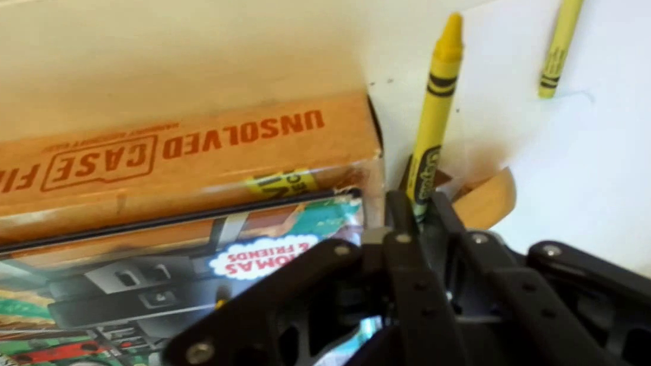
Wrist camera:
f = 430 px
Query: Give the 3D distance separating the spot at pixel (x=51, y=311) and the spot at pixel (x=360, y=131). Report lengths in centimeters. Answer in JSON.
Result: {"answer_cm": 17.8}
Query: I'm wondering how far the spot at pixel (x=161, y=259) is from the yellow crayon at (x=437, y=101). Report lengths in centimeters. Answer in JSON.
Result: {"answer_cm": 14.6}
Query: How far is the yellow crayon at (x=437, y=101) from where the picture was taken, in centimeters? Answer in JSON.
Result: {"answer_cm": 12.7}
